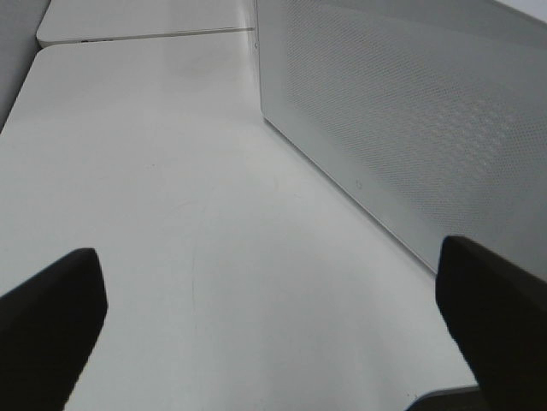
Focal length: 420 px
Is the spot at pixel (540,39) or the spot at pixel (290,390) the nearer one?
The spot at pixel (540,39) is closer to the camera.
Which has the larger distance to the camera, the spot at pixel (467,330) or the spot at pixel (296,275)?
The farther one is the spot at pixel (296,275).
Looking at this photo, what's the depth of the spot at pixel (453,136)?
It's roughly 302 millimetres from the lens.
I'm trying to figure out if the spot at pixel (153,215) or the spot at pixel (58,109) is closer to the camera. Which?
The spot at pixel (153,215) sits closer.
